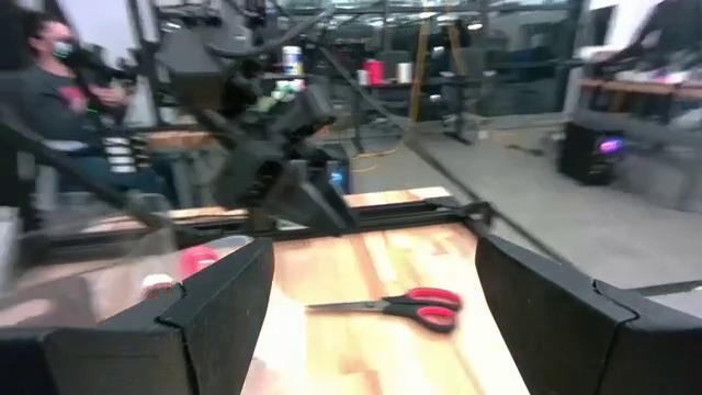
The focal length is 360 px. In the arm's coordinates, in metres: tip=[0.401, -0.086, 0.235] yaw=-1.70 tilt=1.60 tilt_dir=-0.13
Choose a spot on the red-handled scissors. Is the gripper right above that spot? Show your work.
Red-handled scissors: at (430, 305)
Where the gripper would land: below the image
Gap right in the image ≈ 0.075 m
Gap up in the image ≈ 0.280 m
Image right, in the arm's axes = (cos(yaw), sin(yaw)) = (cos(-1.70), sin(-1.70)) = (-0.129, -0.992)
Image up, in the arm's axes = (-sin(yaw), cos(yaw)) = (0.992, -0.129)
Move = gap right × image right + gap up × image up = 0.075 × (-0.129, -0.992) + 0.280 × (0.992, -0.129) = (0.268, -0.111) m
Goal = tip + move = (0.401, -0.086) + (0.268, -0.111) = (0.669, -0.197) m
Length of the move = √(0.268² + (-0.111)²) = 0.290 m
Lined up (within 0.02 m)? 0.290 ≥ 0.02, so no
